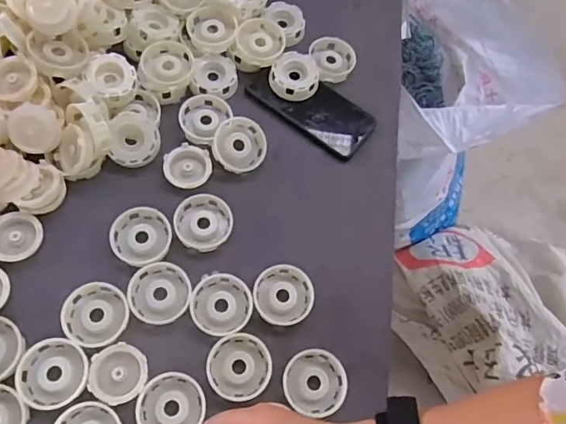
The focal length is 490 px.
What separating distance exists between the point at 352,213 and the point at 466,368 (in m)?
0.48

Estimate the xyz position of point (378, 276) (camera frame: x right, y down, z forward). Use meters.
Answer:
(0.106, 0.072, 0.545)

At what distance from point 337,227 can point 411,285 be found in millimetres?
412

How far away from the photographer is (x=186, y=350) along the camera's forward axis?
476mm

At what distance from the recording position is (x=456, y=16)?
0.74 meters

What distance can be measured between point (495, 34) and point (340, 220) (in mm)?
382

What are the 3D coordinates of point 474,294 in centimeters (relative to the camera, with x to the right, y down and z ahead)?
(32.6, 14.1, 83.7)

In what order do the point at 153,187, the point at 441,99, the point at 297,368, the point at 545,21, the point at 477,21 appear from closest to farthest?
1. the point at 297,368
2. the point at 153,187
3. the point at 477,21
4. the point at 441,99
5. the point at 545,21

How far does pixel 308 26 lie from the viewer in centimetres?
64.8

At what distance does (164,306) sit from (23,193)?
18.5 cm

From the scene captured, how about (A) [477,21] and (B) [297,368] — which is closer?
(B) [297,368]

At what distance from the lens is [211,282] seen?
0.50 m

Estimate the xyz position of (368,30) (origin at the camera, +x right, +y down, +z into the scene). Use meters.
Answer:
(0.110, -0.234, 0.628)

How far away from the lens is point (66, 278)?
48.7 cm

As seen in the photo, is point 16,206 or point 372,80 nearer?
point 16,206

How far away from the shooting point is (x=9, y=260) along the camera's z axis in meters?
0.48

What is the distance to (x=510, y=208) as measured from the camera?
45.46 inches

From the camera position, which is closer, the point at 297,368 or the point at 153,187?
the point at 297,368

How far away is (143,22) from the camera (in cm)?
58.0

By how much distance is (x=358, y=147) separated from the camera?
1.892 feet

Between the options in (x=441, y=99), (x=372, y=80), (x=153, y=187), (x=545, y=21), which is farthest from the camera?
(x=545, y=21)

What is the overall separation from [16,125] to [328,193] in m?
0.34

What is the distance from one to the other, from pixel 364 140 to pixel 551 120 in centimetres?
78.3
